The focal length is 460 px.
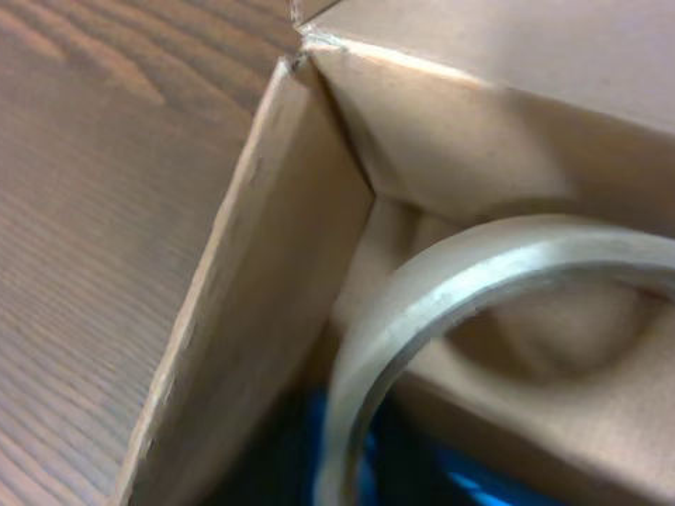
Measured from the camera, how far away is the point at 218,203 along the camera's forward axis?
189mm

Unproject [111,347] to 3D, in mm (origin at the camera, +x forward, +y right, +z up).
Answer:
(192, -96, -40)

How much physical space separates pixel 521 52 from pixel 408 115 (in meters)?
0.03

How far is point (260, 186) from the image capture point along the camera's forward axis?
0.277ft

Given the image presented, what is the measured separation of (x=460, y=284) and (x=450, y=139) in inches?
1.72

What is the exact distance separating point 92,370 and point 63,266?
0.05m

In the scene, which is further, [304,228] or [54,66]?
[54,66]

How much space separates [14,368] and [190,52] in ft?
0.53

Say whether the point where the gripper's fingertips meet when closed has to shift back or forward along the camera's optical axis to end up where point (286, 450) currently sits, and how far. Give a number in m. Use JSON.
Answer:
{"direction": "back", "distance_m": 0.027}

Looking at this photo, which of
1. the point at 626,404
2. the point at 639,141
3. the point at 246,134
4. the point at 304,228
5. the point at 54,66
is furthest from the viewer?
the point at 54,66

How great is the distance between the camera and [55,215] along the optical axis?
0.673ft

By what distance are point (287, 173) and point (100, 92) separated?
0.16 metres

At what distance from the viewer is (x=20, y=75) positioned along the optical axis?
0.22 meters

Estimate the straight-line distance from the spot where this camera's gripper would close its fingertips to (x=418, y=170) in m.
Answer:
0.07

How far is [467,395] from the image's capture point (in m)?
0.16

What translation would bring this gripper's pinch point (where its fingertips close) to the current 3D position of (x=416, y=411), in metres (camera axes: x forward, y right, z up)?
(0.069, 0.029, -0.022)

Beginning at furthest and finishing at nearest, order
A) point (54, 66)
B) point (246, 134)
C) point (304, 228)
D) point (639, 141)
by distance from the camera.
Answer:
point (54, 66) > point (246, 134) > point (304, 228) > point (639, 141)

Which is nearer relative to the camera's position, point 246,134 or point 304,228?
point 304,228

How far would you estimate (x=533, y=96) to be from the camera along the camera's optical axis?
7.3 cm

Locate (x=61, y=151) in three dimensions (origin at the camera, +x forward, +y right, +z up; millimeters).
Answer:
(208, -127, 47)

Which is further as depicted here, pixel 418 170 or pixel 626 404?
pixel 626 404

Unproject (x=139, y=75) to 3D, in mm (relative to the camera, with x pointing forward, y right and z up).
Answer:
(204, -89, 80)

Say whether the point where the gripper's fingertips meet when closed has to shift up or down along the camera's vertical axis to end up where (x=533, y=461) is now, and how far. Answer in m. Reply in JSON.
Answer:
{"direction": "down", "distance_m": 0.036}

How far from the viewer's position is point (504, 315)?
0.16 meters

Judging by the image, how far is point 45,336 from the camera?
19.9 centimetres

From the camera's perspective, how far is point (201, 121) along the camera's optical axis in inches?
7.68
